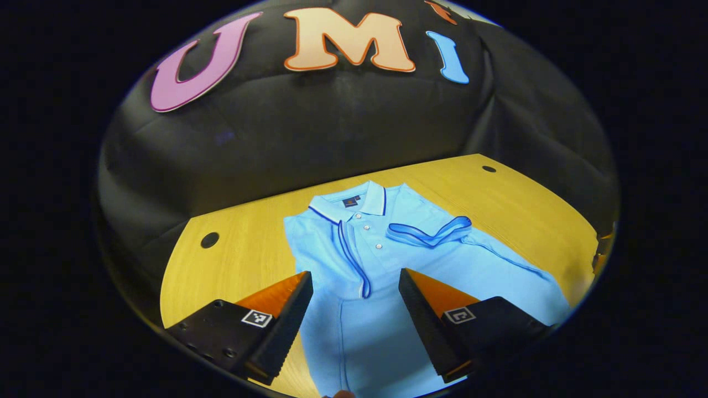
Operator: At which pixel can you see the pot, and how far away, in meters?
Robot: I can't see the pot here.
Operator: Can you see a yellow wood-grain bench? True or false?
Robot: true
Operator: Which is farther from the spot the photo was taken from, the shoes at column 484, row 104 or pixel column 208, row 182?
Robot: The camera can't see the shoes from here.
